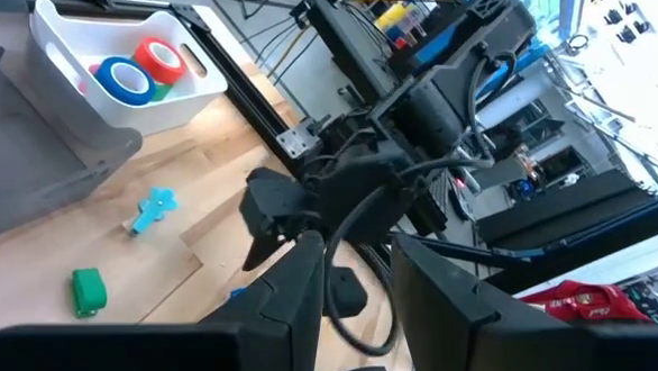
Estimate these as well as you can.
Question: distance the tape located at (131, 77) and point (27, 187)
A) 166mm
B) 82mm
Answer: A

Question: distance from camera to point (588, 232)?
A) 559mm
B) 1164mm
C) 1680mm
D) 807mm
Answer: A

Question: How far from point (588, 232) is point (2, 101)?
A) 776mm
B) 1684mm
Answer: A

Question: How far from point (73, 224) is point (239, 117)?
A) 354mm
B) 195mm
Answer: A

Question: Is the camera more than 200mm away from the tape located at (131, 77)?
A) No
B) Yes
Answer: B

